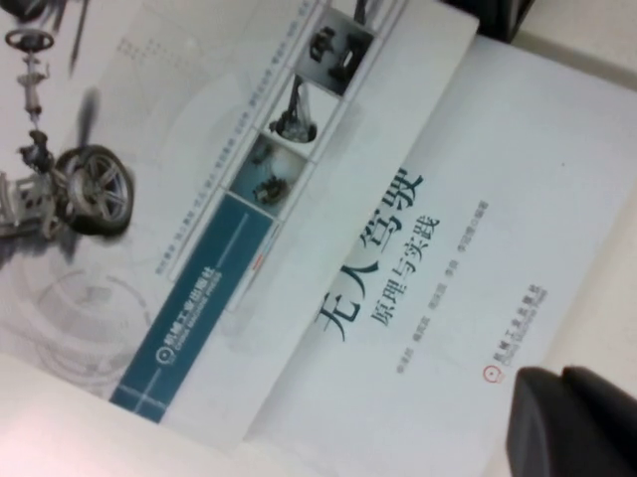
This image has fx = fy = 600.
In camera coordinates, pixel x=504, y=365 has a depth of 235 mm.
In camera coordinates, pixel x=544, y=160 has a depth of 234 mm.
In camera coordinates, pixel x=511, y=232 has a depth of 236 mm.
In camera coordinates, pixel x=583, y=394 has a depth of 102 mm.
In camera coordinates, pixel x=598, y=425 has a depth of 92 mm.
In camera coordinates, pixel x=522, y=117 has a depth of 237 mm.
